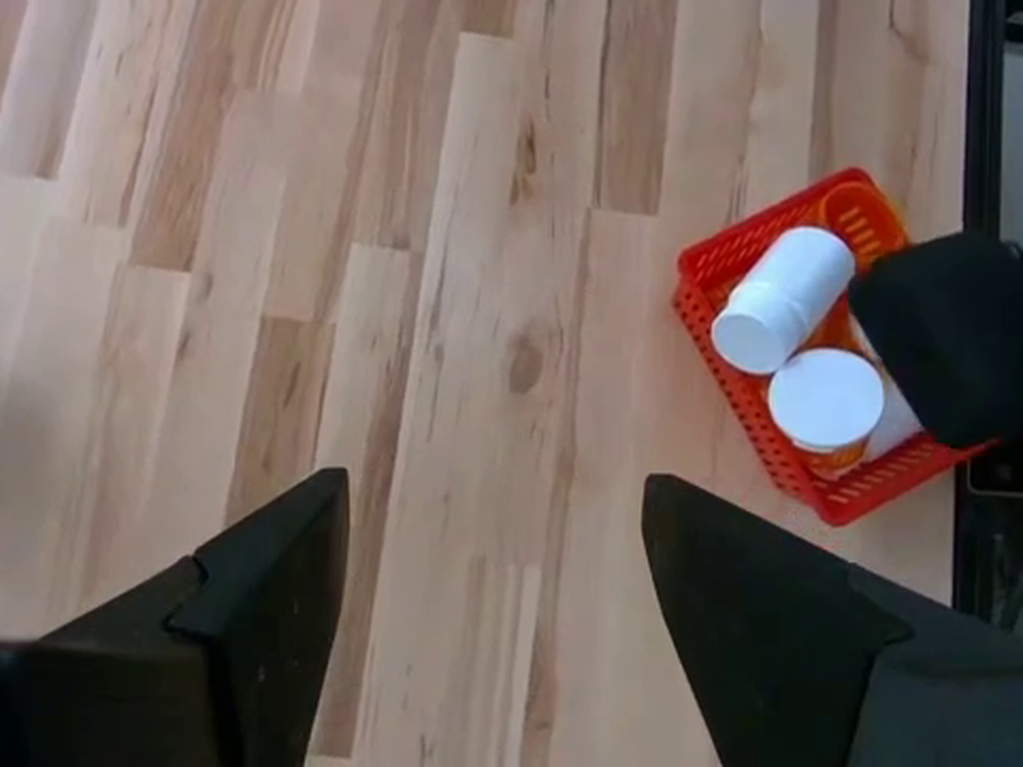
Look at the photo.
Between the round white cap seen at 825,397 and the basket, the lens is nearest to the round white cap.
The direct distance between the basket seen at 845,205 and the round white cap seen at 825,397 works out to 0.11m.
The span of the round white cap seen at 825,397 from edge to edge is 0.05m.
